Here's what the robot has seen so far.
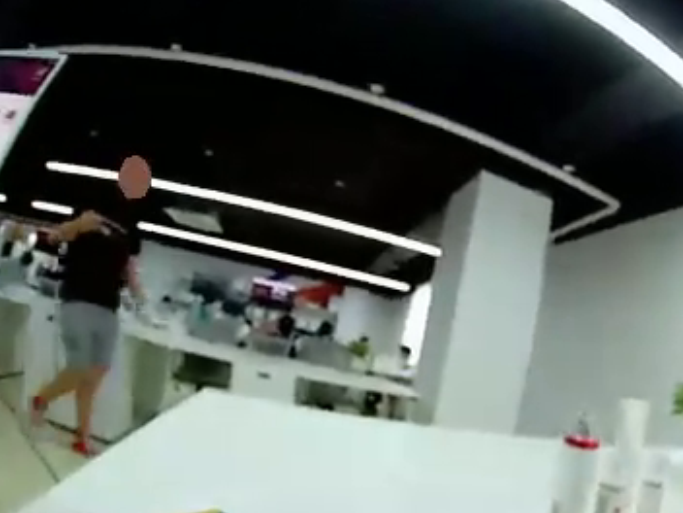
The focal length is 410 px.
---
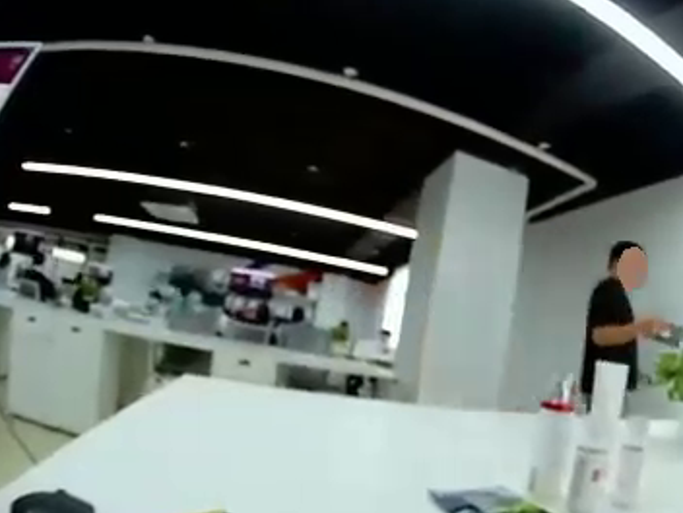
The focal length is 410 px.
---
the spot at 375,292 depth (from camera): 5.49 meters
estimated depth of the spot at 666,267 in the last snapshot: 2.24 meters
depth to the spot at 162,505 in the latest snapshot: 0.29 meters
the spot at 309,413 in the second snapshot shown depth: 0.83 meters
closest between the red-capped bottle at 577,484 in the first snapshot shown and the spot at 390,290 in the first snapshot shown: the red-capped bottle at 577,484 in the first snapshot shown
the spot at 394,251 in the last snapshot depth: 5.48 meters
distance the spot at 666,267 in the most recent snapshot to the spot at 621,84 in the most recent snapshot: 1.35 meters
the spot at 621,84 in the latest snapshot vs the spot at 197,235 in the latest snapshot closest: the spot at 621,84 in the latest snapshot
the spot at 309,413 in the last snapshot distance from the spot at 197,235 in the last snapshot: 5.35 meters
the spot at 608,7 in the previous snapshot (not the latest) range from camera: 1.28 meters
